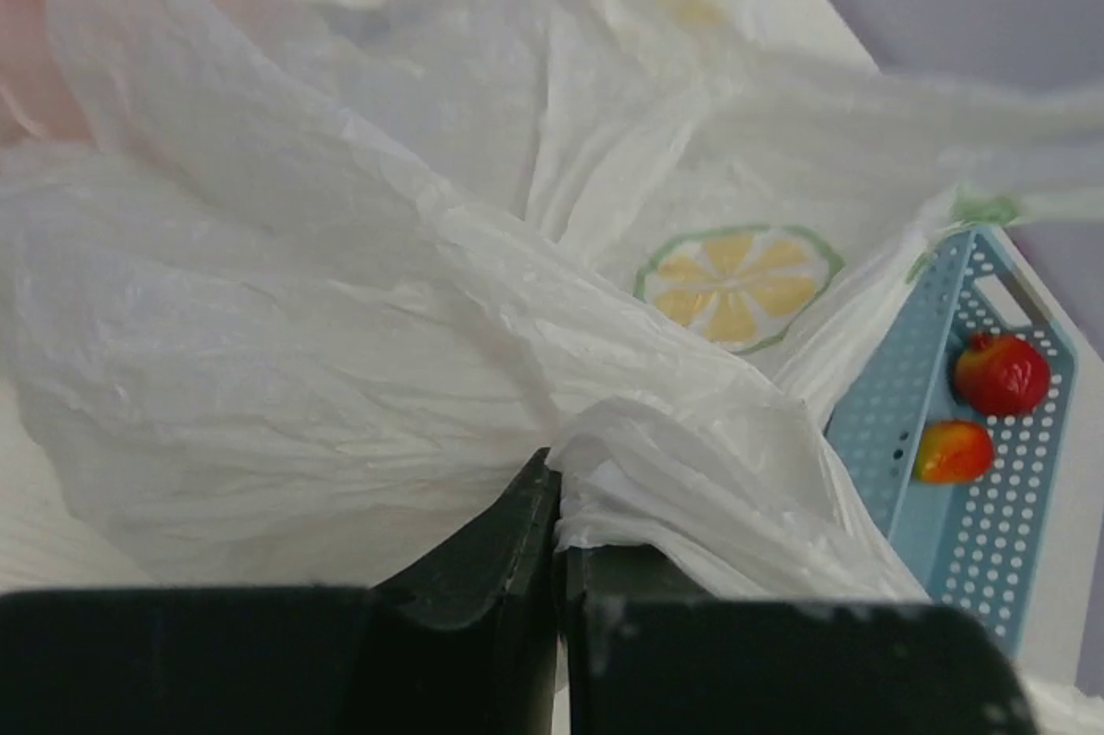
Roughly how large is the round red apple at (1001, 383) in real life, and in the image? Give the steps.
Physical span ≈ 7.0 cm
Opposite edges: (1001, 335), (1001, 414)
Span in pixels = 414 − 335 = 79 px
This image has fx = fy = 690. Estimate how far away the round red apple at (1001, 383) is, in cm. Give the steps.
Depth = focal length × physical span / span in pixels = 690 × 7.0 / 79 = 61.1 cm
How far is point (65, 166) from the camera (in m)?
0.240
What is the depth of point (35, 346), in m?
0.225
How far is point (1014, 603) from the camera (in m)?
0.561
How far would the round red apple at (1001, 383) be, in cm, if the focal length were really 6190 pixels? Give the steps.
Depth = focal length × physical span / span in pixels = 6190 × 7.0 / 79 = 548.5 cm
